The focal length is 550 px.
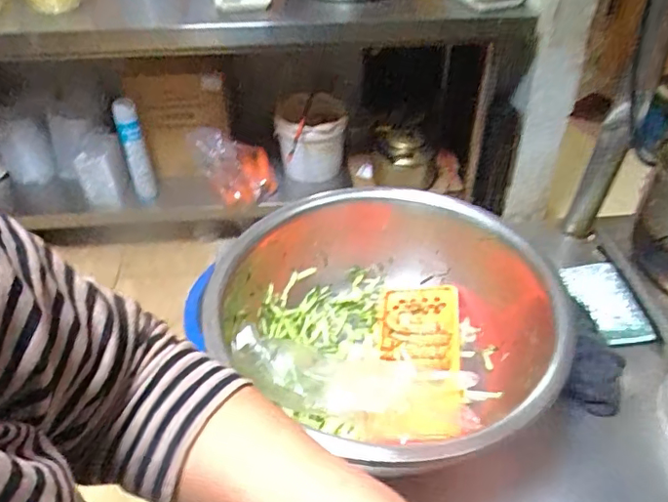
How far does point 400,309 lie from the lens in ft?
2.10

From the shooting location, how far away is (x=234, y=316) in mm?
556

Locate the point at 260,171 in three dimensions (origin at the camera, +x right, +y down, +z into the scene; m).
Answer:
(-0.243, -0.264, 1.815)

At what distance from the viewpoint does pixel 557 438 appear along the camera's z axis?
552 millimetres

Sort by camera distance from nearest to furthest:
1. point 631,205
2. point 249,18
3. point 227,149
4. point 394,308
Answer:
point 394,308 < point 631,205 < point 249,18 < point 227,149

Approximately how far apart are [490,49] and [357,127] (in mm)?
574

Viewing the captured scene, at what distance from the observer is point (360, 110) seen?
1.91m

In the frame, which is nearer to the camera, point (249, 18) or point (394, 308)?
point (394, 308)

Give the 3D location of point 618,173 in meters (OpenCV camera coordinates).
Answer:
(0.376, -0.102, 0.724)

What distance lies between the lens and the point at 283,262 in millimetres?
636

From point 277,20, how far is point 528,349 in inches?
47.50

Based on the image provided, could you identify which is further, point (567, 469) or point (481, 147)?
point (481, 147)

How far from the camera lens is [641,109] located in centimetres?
63.3

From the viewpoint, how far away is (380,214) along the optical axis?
0.64m

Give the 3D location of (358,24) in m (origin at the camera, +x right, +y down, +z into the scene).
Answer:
(0.067, -0.627, 1.521)

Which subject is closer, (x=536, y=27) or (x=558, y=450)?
(x=558, y=450)

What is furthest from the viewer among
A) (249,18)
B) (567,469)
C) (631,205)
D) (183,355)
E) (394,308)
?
(249,18)

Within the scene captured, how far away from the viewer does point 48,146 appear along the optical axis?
6.053 feet

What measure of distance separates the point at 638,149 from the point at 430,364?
0.39 m

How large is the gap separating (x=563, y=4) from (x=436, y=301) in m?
1.11

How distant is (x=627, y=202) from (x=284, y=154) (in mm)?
1229

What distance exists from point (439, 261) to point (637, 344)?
0.24 m

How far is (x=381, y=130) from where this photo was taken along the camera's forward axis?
6.068ft
